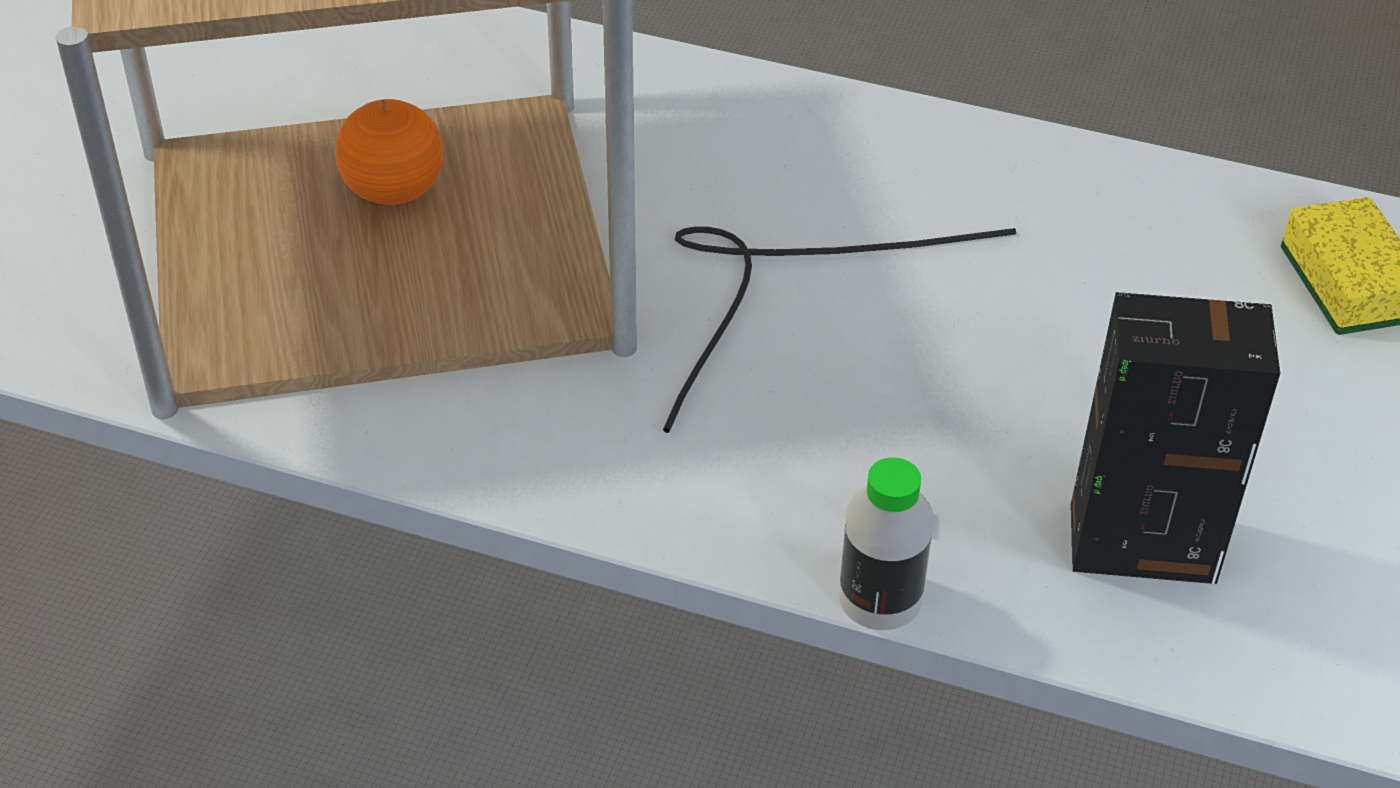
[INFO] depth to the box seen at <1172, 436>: 3.8 feet.
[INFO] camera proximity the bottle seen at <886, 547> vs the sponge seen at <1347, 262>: The bottle.
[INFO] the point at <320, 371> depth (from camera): 4.4 feet.
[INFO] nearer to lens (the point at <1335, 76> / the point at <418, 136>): The point at <418, 136>.
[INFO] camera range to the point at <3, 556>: 7.5 feet.
